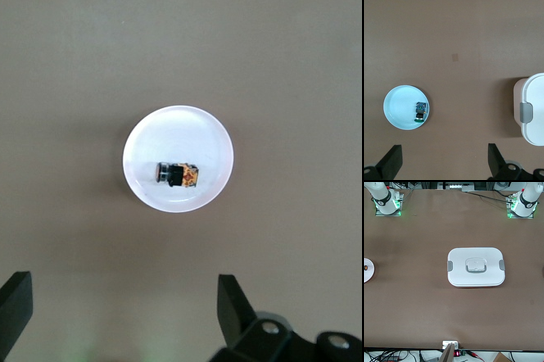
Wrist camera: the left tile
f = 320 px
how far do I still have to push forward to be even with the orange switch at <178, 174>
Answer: 35.8 cm
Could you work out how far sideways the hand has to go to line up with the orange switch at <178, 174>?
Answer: 6.4 cm to the right
